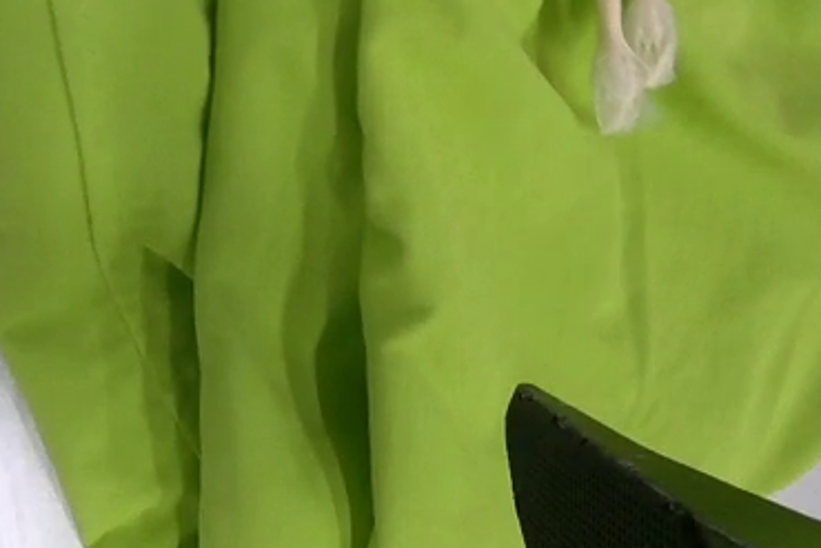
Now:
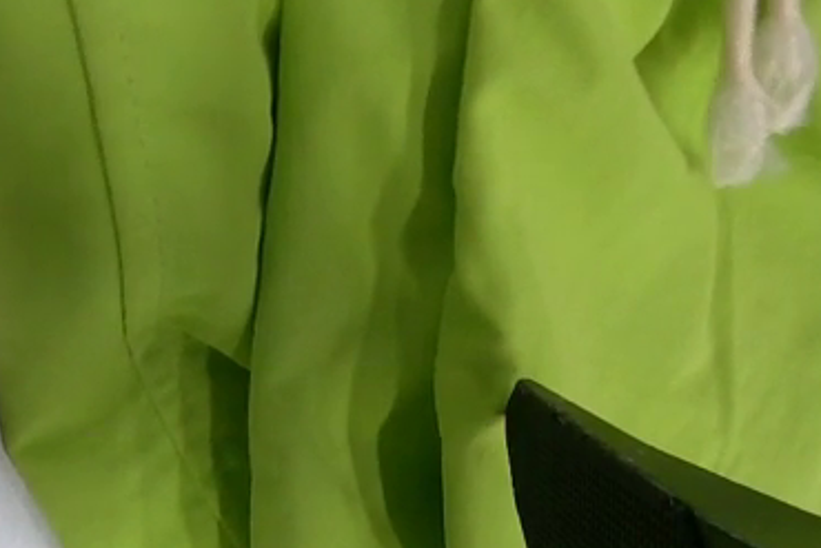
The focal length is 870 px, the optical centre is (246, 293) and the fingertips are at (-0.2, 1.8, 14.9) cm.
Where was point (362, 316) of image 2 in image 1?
[291, 235]
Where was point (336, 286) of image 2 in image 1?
[263, 206]
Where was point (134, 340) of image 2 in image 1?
[101, 249]
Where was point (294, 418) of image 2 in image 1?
[231, 319]
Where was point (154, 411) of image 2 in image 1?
[119, 316]
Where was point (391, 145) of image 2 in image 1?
[306, 86]
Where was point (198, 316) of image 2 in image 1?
[152, 226]
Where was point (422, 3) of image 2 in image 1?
out of view
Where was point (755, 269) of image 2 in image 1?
[669, 230]
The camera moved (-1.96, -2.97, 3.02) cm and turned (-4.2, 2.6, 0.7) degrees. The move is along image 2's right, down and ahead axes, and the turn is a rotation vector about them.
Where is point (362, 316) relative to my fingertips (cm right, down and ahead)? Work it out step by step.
In image 1: (291, 235)
Lens distortion: small
With the camera's turn undone = (291, 235) rotated by (4.2, -2.6, -0.7) degrees = (251, 170)
Shift in y = 170 - 316 = -146 px
Pixels from centre = 170 - 293 = -123 px
Depth = (focal length * move down - pixels from centre * move ahead) / shift = (870 * (-2.97) - (-123) * 3.02) / (-146) = (-2583.9 - (-371.46)) / (-146) = -2212.44 / (-146) = 15.2 cm
Right of the camera = (x - centre x) * depth / focal length = (362 - 246) * 15.2 / 870 = 2.0 cm
Down from the camera = (y - centre y) * depth / focal length = (316 - 293) * 15.2 / 870 = 0.4 cm
From the fingertips = (right, down, depth) - fingertips = (2.0, 0.4, 15.2) - (-0.2, 1.8, 14.9) = (2.2, -1.4, 0.3) cm
Is that point where the fingertips would close? maybe
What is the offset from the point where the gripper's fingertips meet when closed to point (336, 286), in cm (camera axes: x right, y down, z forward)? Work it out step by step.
In image 1: (263, 206)
Lens distortion: small
With the camera's turn undone = (263, 206) rotated by (4.2, -2.6, -0.7) degrees = (222, 141)
Shift in y = 141 - 286 = -145 px
Pixels from centre = 141 - 293 = -152 px
Depth = (focal length * move down - pixels from centre * move ahead) / shift = (870 * (-2.97) - (-152) * 3.02) / (-145) = (-2583.9 - (-459.04)) / (-145) = -2124.86 / (-145) = 14.7 cm
Right of the camera = (x - centre x) * depth / focal length = (336 - 246) * 14.7 / 870 = 1.5 cm
Down from the camera = (y - centre y) * depth / focal length = (286 - 293) * 14.7 / 870 = -0.1 cm
From the fingertips = (right, down, depth) - fingertips = (1.5, -0.1, 14.7) - (-0.2, 1.8, 14.9) = (1.7, -1.9, -0.2) cm
Is that point where the fingertips would close? maybe
